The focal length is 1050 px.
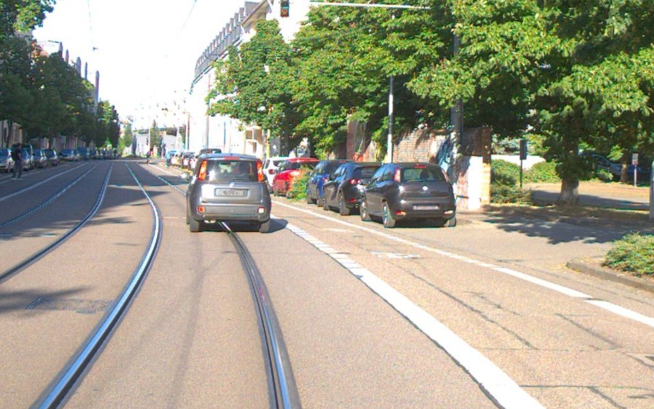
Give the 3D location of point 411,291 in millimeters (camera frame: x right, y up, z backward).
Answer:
(957, -935, -11983)

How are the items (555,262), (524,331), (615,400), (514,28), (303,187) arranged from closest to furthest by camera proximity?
(615,400) < (524,331) < (555,262) < (514,28) < (303,187)

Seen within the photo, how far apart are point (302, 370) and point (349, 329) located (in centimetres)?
175

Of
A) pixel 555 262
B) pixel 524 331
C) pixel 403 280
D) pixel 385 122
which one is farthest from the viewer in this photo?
pixel 385 122

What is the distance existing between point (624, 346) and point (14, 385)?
192 inches

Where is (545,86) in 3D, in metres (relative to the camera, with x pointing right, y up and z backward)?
(5.35, 2.77, -25.86)

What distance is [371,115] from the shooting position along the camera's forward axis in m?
41.2

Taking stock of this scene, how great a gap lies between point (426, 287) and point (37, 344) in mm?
5287

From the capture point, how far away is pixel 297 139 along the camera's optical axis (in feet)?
206

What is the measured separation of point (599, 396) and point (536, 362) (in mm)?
1132

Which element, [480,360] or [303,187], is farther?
[303,187]

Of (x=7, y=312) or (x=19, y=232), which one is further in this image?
(x=19, y=232)

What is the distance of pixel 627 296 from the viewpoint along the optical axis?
12.5 metres

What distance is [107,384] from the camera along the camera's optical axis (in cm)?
706

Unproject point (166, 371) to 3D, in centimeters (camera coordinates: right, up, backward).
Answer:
(-115, -113, -755)

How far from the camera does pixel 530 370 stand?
7.60 metres

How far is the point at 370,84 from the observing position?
41.4 m

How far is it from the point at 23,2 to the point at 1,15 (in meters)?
0.82

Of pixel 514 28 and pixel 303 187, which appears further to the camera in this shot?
pixel 303 187

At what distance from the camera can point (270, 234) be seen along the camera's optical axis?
20.6 meters

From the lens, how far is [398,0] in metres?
33.5

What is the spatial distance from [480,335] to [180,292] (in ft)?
13.1

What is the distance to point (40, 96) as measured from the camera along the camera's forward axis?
78.5m
